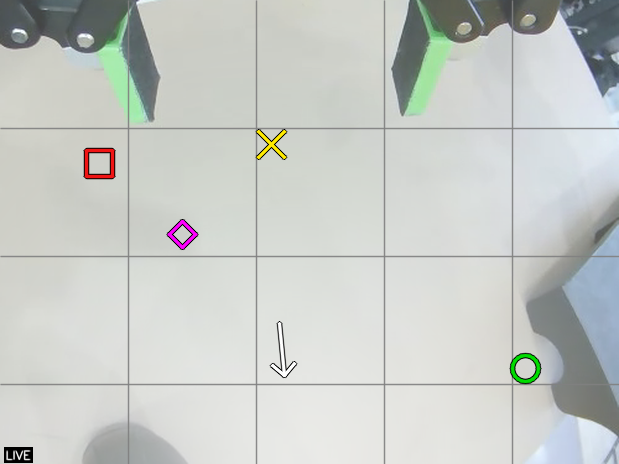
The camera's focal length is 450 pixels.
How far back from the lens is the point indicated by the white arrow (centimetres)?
33.5 centimetres.
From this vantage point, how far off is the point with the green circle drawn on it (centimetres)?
46.5 centimetres.
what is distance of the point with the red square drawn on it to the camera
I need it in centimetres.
29.9 centimetres.
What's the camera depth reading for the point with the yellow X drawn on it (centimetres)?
36.6 centimetres.
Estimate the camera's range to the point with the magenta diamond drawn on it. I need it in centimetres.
32.0 centimetres.
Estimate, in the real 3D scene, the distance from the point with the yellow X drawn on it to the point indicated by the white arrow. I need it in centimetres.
18.7 centimetres.
